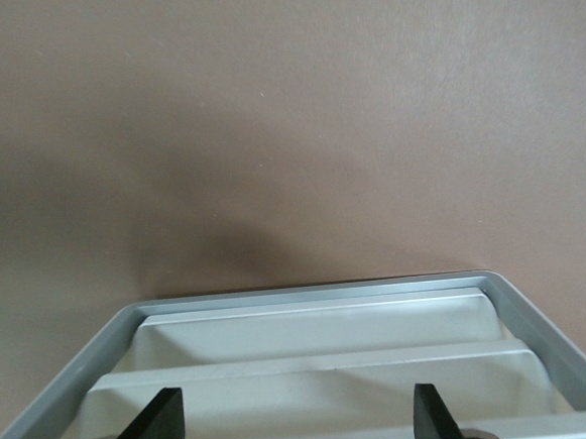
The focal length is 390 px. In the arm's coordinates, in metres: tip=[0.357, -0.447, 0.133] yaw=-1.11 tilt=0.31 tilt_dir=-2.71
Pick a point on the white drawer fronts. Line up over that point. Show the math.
White drawer fronts: pixel (303, 390)
Where the gripper would land: (312, 261)
Offset right in the picture ≈ -0.002 m
Offset up in the picture ≈ -0.025 m
Picture right, in the arm's axes = (cos(yaw), sin(yaw)) = (cos(-1.11), sin(-1.11)) = (0.445, -0.896)
Picture up, in the arm's axes = (-sin(yaw), cos(yaw)) = (0.896, 0.445)
Move = offset right · picture right + offset up · picture up = -0.002 · (0.445, -0.896) + (-0.025) · (0.896, 0.445) = (-0.023, -0.009) m
Target = tip + move = (0.357, -0.447) + (-0.023, -0.009) = (0.334, -0.456) m
Length of the move = √((-0.023)² + (-0.009)²) = 0.025 m
Lined up before moving (within 0.02 m)? 0.025 ≥ 0.02, so no
